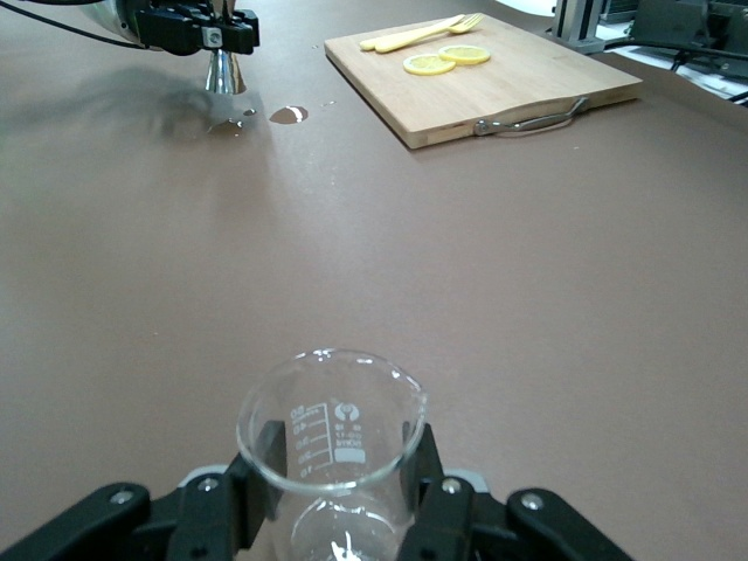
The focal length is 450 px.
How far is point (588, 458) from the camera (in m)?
0.185
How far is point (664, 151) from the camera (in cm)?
35.8
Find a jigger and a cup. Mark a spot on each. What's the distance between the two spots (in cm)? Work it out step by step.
Jigger: pixel (224, 73), depth ≈ 46.0 cm
Cup: pixel (331, 426), depth ≈ 16.5 cm
Offset across the image ≈ 30.1 cm
Depth offset = 46.0 - 16.5 = 29.5 cm
Straight-line distance = √(offset across the image² + depth offset²) = √(30.1² + 29.5²) = 42.1 cm
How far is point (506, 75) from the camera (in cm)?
46.1
